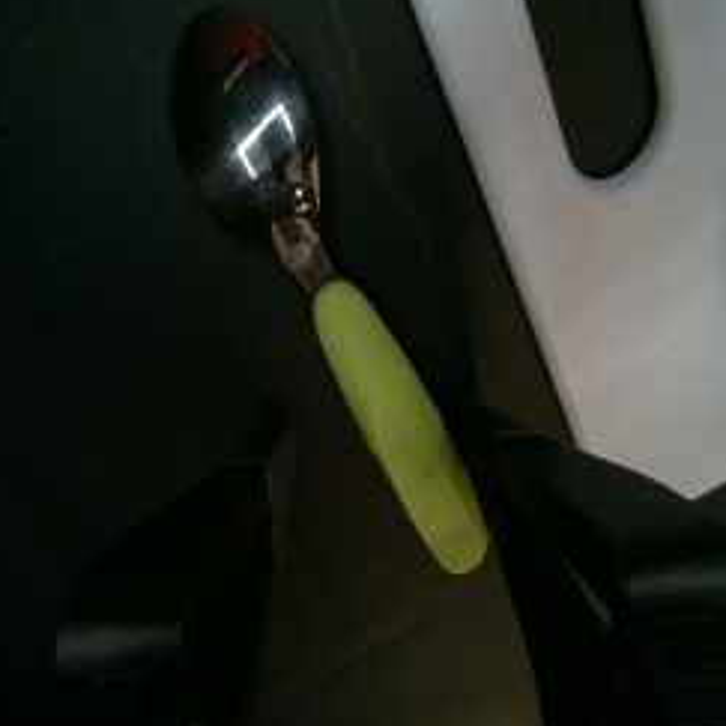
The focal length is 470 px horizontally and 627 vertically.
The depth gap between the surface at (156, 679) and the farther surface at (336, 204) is 4 cm.
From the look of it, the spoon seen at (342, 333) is 12 cm from the camera.
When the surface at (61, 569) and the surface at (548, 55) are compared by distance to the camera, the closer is the surface at (548, 55).
